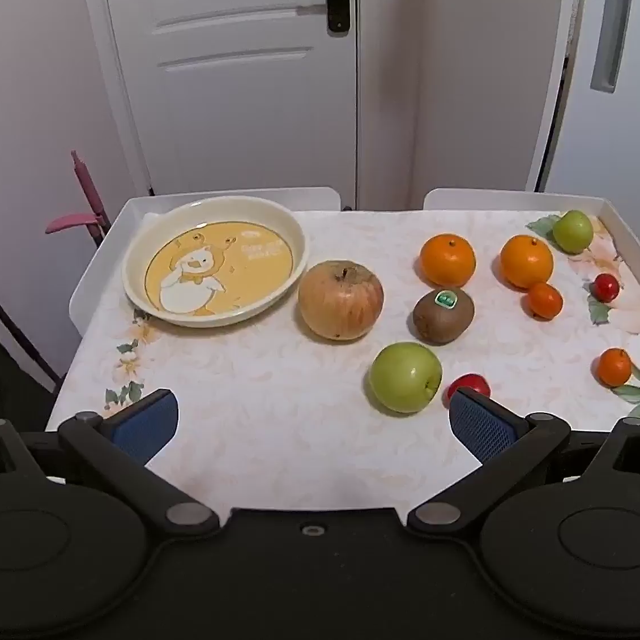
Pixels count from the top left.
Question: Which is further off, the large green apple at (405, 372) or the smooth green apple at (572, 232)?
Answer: smooth green apple

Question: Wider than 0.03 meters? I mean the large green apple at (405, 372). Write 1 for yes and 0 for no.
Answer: 1

